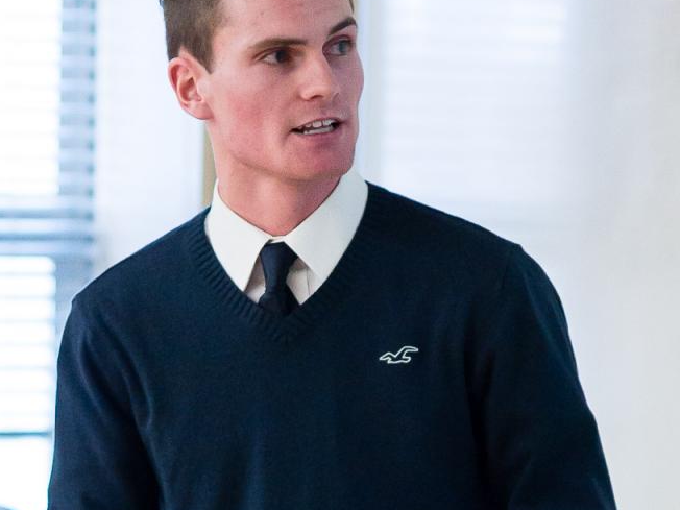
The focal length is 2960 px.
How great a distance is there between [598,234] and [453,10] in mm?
814

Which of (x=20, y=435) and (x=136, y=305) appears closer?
(x=136, y=305)

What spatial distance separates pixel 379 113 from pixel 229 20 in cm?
338

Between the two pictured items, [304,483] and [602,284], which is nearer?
[304,483]

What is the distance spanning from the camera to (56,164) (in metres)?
6.94

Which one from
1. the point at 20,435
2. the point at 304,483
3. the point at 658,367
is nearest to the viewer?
the point at 304,483

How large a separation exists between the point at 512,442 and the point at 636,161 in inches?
97.1

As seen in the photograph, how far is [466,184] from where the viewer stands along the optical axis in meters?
5.90

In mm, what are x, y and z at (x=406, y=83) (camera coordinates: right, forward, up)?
(137, 6156, 354)

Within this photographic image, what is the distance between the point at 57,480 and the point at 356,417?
37 cm

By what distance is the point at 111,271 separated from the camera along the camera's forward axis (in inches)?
121

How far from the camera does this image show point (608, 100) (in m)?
5.26

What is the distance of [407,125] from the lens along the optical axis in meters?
6.15

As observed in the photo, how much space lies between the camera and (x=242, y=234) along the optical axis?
3.01 m

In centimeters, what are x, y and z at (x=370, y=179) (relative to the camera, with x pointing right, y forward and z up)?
(7, 639, 16)

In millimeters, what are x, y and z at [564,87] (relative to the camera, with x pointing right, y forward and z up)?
(412, 5454, 308)

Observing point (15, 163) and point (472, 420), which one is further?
point (15, 163)

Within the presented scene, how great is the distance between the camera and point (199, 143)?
21.7ft

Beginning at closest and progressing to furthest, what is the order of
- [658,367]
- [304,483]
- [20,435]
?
[304,483] → [658,367] → [20,435]

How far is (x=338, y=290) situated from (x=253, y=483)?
219mm

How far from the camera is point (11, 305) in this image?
6862mm

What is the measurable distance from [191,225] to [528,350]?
50 centimetres

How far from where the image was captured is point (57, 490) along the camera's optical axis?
2.99 meters
